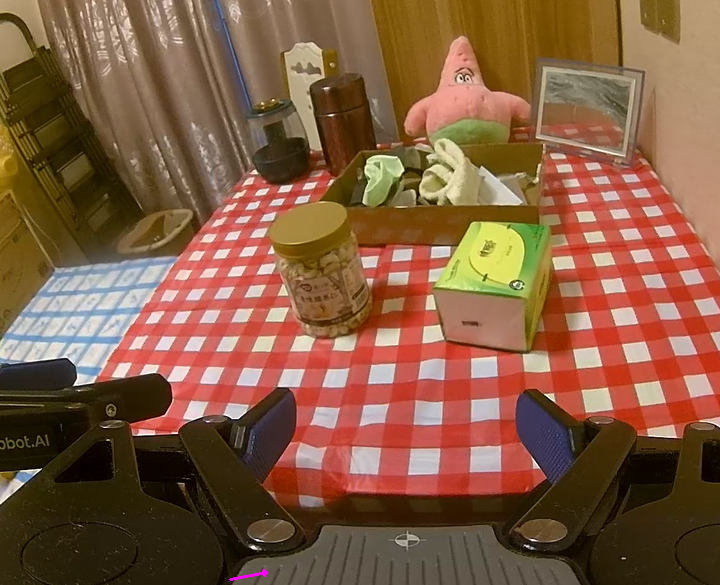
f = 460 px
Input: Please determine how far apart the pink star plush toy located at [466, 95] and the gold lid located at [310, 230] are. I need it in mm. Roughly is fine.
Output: 464 millimetres
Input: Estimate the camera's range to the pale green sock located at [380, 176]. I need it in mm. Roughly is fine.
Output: 688 millimetres
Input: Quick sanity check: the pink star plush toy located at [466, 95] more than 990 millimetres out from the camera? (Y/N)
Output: N
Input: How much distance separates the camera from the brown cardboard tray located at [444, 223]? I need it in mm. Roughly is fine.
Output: 616 millimetres
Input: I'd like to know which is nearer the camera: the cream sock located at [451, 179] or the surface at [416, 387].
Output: the surface at [416, 387]
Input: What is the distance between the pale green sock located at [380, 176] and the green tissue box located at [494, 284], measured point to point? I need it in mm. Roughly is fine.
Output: 327 millimetres
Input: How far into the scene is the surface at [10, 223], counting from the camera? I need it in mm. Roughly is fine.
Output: 1413 millimetres
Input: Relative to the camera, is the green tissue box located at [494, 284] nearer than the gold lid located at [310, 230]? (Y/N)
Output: Y
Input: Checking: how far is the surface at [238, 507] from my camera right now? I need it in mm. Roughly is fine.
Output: 64 millimetres
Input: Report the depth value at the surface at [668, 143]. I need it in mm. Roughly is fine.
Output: 601 millimetres
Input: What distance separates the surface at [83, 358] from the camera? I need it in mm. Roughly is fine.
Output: 1127 millimetres
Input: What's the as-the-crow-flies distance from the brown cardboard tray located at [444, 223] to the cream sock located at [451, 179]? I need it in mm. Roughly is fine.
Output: 69 millimetres
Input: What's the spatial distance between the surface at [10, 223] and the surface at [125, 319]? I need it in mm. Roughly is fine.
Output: 797 millimetres
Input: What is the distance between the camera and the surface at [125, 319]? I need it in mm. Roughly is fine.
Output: 1211 millimetres
